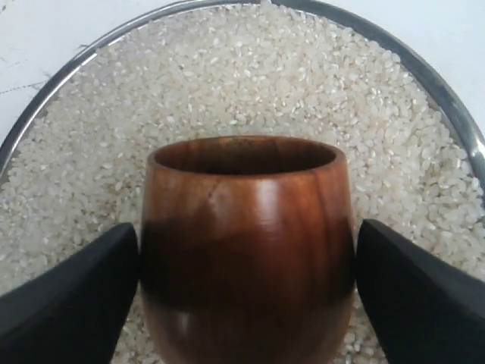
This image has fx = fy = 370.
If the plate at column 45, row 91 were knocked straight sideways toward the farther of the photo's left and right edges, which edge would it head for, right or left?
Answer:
right
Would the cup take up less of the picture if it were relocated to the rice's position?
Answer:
yes
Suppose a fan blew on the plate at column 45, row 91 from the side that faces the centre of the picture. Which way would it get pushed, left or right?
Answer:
left
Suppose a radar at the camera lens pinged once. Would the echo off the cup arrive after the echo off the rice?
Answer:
no
